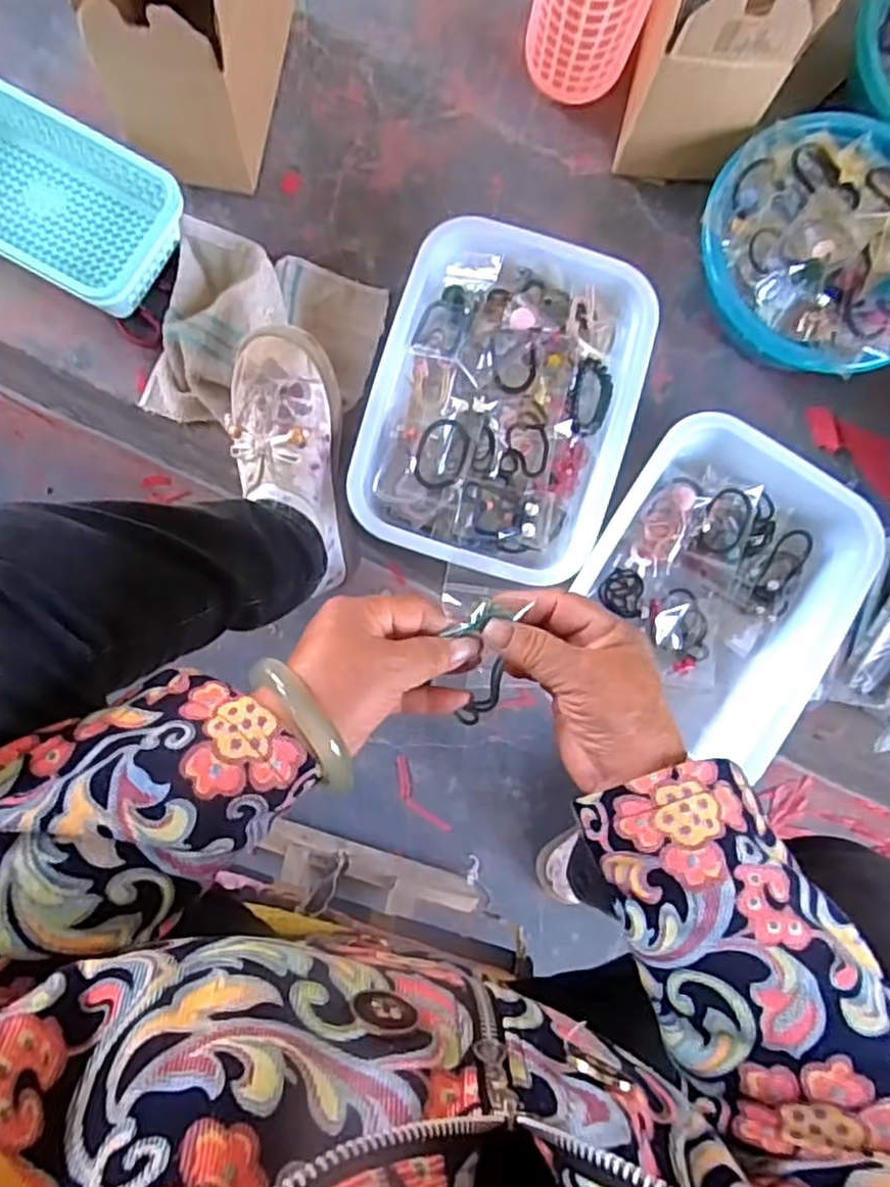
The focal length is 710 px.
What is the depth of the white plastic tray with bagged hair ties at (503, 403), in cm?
62.2
